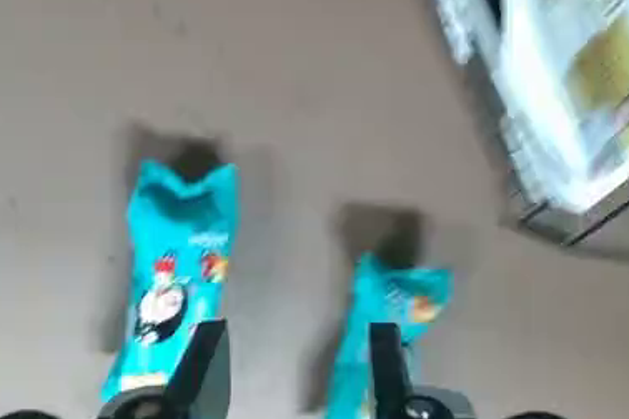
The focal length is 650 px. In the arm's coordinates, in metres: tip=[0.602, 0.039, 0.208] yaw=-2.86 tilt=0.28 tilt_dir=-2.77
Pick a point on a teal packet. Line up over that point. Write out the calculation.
Teal packet: pixel (180, 221)
Spot straight below the gripper: (224, 206)
Gap right in the image ≈ -0.022 m
Gap up in the image ≈ -0.004 m
Image right, in the arm's axes = (cos(yaw), sin(yaw)) = (cos(-2.86), sin(-2.86)) = (-0.961, -0.278)
Image up, in the arm's axes = (-sin(yaw), cos(yaw)) = (0.278, -0.961)
Move = gap right × image right + gap up × image up = -0.022 × (-0.961, -0.278) + (-0.004) × (0.278, -0.961) = (0.020, 0.010) m
Goal = tip + move = (0.602, 0.039) + (0.020, 0.010) = (0.622, 0.049) m
Length of the move = √(0.020² + 0.010²) = 0.022 m
Lined up before the move (within 0.02 m)? 0.022 ≥ 0.02, so no
